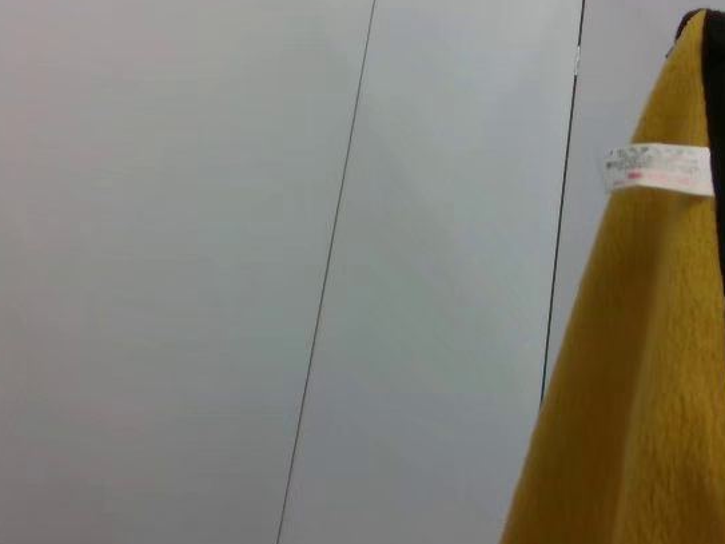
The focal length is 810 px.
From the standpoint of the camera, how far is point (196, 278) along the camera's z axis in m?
0.585

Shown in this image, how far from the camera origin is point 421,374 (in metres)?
0.782

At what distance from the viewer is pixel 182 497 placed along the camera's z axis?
555mm

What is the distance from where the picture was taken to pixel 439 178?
83.6 cm

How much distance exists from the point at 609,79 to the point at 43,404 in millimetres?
837

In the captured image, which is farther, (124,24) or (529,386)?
(529,386)

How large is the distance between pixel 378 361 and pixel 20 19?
0.400 metres

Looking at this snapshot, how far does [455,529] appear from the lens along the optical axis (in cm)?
79.4

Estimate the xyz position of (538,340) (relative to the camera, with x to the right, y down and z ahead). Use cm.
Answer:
(20.7, 8.0, 95.7)

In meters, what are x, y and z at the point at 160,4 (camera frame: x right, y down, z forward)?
(-0.142, -0.189, 0.583)

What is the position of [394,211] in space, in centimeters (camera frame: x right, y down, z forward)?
(3.0, -5.7, 77.4)

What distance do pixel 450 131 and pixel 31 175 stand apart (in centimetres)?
47.5

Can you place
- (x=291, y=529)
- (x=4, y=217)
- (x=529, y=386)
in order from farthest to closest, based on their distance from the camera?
(x=529, y=386), (x=291, y=529), (x=4, y=217)

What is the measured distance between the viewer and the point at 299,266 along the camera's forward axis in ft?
2.190

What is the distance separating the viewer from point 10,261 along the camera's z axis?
1.571 ft

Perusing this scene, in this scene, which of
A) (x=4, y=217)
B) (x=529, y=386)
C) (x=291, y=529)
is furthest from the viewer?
(x=529, y=386)

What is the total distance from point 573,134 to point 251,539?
695 mm

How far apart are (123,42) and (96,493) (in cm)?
29.7

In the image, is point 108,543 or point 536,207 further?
point 536,207

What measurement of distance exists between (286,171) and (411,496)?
1.050 feet

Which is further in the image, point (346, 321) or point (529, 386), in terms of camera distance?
point (529, 386)

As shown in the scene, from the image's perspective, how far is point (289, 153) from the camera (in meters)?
0.670

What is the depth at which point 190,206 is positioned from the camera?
1.920 ft
